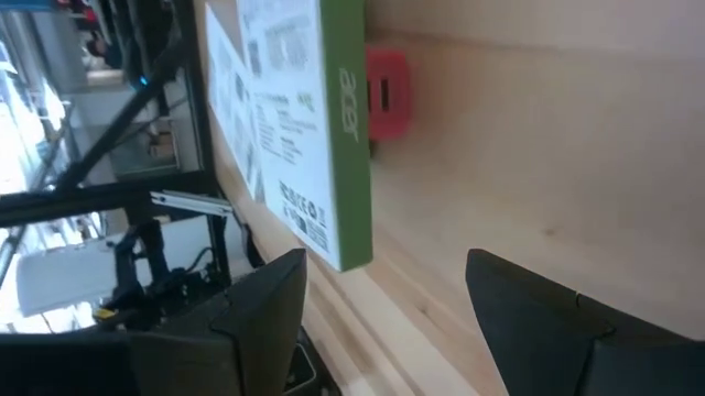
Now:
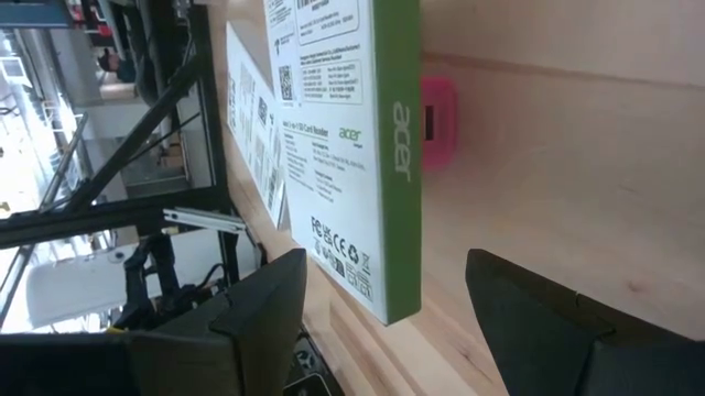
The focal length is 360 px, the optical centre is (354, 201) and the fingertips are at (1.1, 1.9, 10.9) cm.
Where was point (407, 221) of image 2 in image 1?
[356, 177]
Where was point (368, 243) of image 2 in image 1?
[322, 197]
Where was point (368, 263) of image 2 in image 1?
[324, 216]
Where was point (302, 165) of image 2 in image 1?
[270, 134]
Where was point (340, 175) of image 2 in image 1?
[299, 138]
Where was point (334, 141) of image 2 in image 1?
[293, 107]
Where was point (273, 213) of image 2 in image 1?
[252, 188]
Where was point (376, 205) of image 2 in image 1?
[327, 161]
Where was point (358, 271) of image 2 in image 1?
[317, 225]
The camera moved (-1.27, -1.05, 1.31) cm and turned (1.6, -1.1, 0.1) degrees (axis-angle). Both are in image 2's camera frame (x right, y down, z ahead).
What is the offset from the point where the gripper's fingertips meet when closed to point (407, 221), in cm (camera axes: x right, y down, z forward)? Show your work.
In image 1: (356, 177)
Lens distortion: small
Without the rotation = (356, 177) rotated by (-1.6, 1.1, -0.1) degrees = (363, 187)
Parallax in x = 363 - 407 = -44 px
Pixels from centre = 363 - 354 = 9 px
Depth = (focal length * move right - pixels from centre * move ahead) / parallax = (360 * (-1.27) - 9 * 1.31) / (-44) = (-457.2 - 11.79) / (-44) = -468.99 / (-44) = 10.7 cm
Right of the camera = (x - centre x) * depth / focal length = (407 - 354) * 10.7 / 360 = 1.6 cm
Down from the camera = (y - centre y) * depth / focal length = (221 - 201) * 10.7 / 360 = 0.6 cm
Offset = (right, down, depth) - fingertips = (1.6, 0.6, 10.7) - (1.1, 1.9, 10.9) = (0.5, -1.3, -0.2) cm
Between the fingers? maybe
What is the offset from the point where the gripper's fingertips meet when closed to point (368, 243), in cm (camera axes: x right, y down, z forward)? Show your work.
In image 1: (322, 197)
Lens distortion: small
Without the rotation = (322, 197) rotated by (-1.6, 1.1, -0.1) degrees = (329, 207)
Parallax in x = 329 - 368 = -39 px
Pixels from centre = 329 - 354 = -25 px
Depth = (focal length * move right - pixels from centre * move ahead) / parallax = (360 * (-1.27) - (-25) * 1.31) / (-39) = (-457.2 - (-32.75)) / (-39) = -424.45 / (-39) = 10.9 cm
Right of the camera = (x - centre x) * depth / focal length = (368 - 354) * 10.9 / 360 = 0.4 cm
Down from the camera = (y - centre y) * depth / focal length = (243 - 201) * 10.9 / 360 = 1.3 cm
Offset = (right, down, depth) - fingertips = (0.4, 1.3, 10.9) - (1.1, 1.9, 10.9) = (-0.7, -0.6, 0.0) cm
Between the fingers? yes
